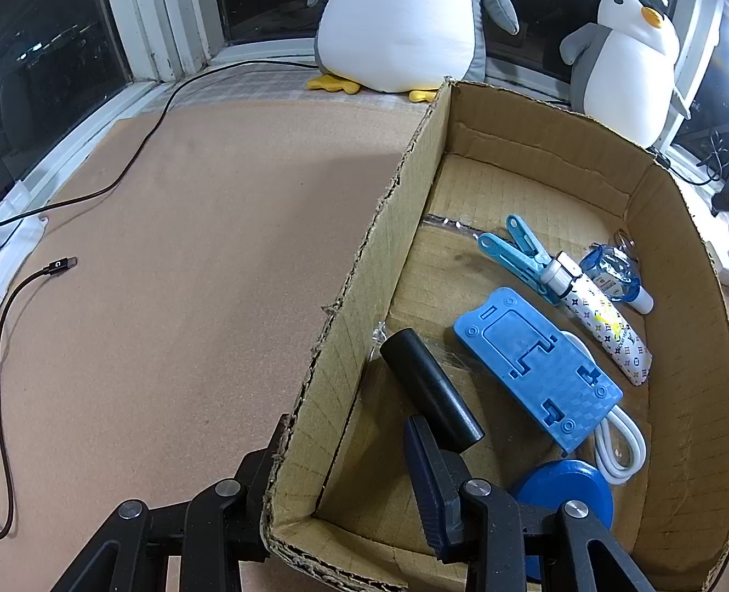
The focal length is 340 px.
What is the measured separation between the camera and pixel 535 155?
205 millimetres

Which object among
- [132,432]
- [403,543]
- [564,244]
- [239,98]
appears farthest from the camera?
[239,98]

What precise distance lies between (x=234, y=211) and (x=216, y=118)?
16.4 cm

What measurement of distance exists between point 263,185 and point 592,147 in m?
0.231

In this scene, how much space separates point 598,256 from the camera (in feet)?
0.490

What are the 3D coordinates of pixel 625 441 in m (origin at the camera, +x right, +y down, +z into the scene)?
(0.127, 0.065, 0.114)

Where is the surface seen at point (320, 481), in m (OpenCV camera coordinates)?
(-0.015, 0.063, 0.101)

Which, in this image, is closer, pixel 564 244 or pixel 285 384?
pixel 285 384

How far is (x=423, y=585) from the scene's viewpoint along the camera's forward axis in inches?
2.34

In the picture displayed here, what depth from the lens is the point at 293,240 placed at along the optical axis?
0.184 meters

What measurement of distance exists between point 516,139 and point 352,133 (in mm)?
126

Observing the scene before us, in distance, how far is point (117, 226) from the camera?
19.9 cm

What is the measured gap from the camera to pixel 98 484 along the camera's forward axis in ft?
0.348

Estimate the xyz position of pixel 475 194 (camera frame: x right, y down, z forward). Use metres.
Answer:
(0.070, -0.066, 0.201)

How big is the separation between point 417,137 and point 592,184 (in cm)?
15.9

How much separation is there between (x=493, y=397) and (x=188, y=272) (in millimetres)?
170

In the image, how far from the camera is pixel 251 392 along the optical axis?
0.137 m

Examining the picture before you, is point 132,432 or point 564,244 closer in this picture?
point 132,432

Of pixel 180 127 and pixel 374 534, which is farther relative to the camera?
pixel 180 127

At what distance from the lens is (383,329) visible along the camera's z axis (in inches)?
5.88

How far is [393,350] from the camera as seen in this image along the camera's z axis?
128mm

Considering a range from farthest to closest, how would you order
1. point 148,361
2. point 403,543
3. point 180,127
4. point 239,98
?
point 239,98, point 180,127, point 148,361, point 403,543

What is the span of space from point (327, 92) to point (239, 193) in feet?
0.588
